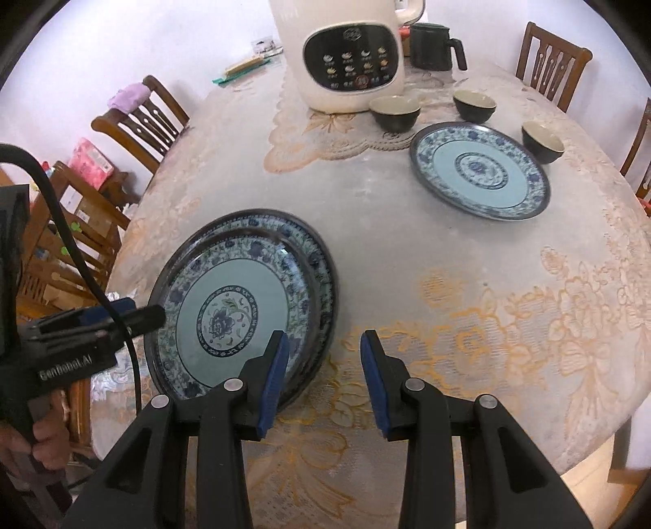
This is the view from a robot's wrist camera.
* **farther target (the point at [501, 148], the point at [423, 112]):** the point at [423, 112]
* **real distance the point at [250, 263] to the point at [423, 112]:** 288 mm
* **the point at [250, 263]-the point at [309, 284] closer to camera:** the point at [309, 284]
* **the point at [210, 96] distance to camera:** 553 mm
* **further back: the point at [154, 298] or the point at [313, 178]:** the point at [313, 178]
